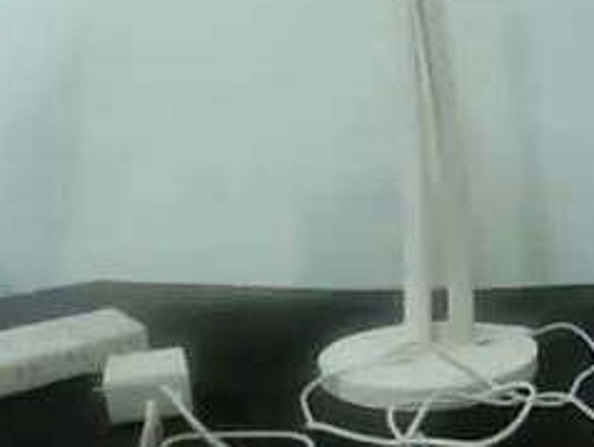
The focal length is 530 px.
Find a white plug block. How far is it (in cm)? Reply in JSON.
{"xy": [133, 378], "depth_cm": 29.4}
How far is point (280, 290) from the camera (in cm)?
72.8
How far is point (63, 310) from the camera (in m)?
0.704
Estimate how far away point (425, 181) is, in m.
0.327
